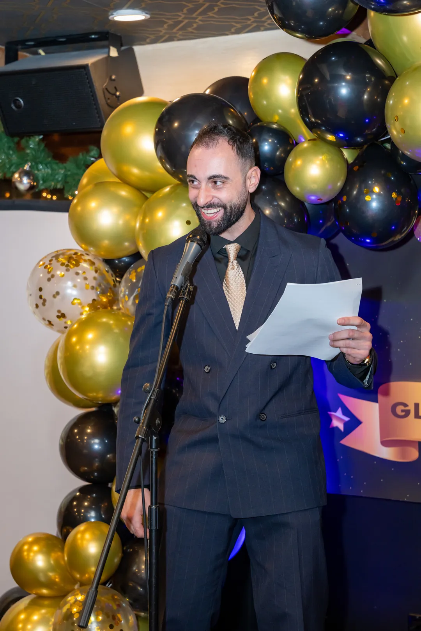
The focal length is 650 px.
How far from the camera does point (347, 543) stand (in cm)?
262

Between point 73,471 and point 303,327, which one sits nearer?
point 303,327

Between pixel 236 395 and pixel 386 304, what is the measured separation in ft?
3.14

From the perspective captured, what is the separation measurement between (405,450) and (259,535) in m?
0.86

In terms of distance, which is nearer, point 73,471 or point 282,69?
point 282,69

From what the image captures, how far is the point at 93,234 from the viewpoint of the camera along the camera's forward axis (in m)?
2.48

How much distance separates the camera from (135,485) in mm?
1821

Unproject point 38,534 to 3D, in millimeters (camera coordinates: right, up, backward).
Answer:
(-678, -866, -2584)

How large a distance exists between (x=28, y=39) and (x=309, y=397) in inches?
96.3

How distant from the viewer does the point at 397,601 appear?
255cm

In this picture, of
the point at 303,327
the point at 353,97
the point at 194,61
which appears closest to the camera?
the point at 303,327

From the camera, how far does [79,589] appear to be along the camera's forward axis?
224cm

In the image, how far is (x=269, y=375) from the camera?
1.77m

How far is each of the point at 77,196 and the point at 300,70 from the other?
0.98 meters

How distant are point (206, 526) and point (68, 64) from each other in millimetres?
2247

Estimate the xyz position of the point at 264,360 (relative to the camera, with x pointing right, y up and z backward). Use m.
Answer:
(0.15, -0.12, -1.77)

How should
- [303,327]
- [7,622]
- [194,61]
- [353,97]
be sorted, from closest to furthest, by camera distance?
[303,327], [353,97], [7,622], [194,61]

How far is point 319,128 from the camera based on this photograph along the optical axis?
2.02 meters

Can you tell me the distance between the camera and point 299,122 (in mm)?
2256

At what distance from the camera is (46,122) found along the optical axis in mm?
3209

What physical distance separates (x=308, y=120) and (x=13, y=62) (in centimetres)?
187

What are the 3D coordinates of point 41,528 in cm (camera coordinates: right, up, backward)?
(-85, -107, -329)

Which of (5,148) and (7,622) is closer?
(7,622)
